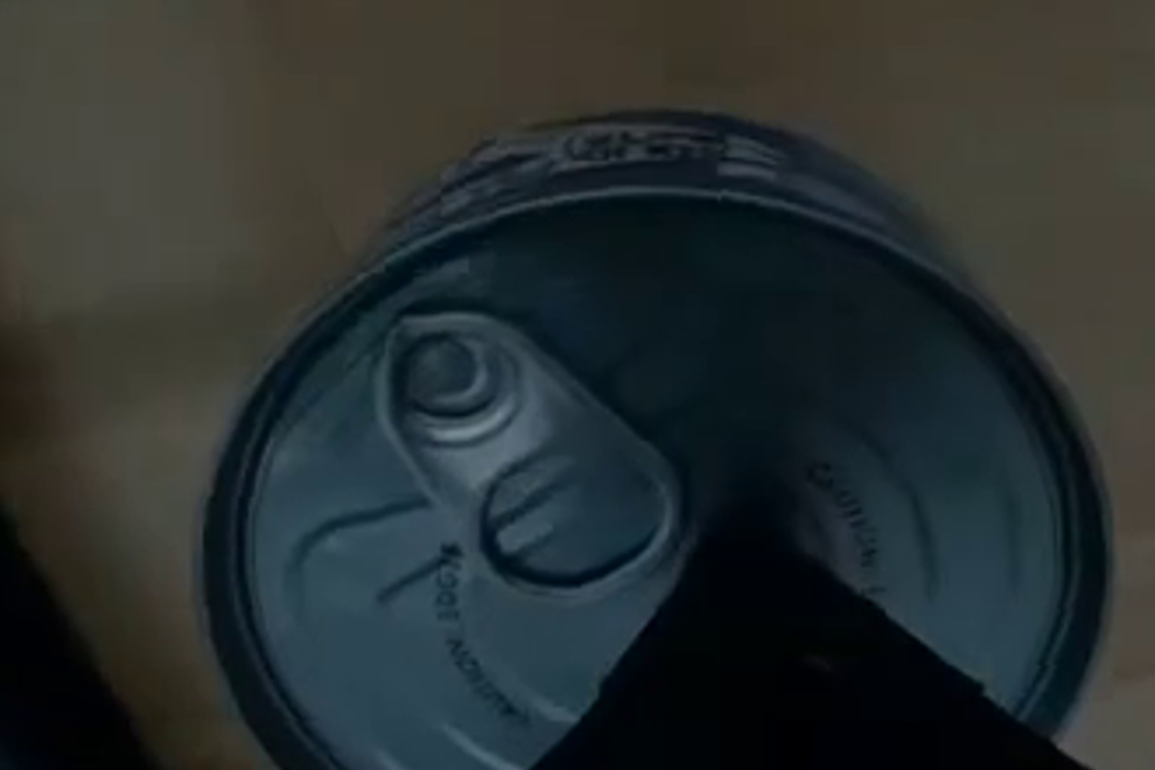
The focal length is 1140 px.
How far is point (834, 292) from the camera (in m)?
0.11
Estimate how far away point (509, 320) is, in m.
0.11
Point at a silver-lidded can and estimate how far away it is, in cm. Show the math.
Pixel: (652, 323)
Opposite edges: (203, 525), (1056, 385)
Apparent size = sqrt((1056 - 203)^2 + (525 - 385)^2) = 864 px
Real size: about 9.3 cm
Distance from the camera = focal length * real size / apparent size = 1140 * 9.3 / 864 = 12.3 cm
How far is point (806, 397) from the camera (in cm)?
11.6
